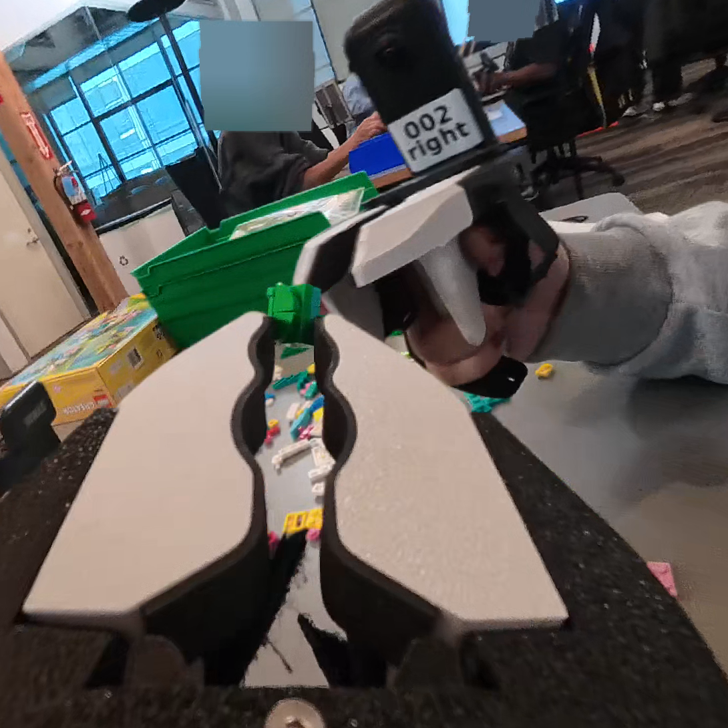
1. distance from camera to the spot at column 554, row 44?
Approximately 9.3 feet
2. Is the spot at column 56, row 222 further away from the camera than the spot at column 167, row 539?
Yes
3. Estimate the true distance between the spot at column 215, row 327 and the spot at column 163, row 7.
Approximately 11.5 feet
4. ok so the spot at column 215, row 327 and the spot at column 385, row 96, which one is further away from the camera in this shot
The spot at column 215, row 327
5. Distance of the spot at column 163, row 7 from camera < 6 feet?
No
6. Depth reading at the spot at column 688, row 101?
Approximately 14.5 feet
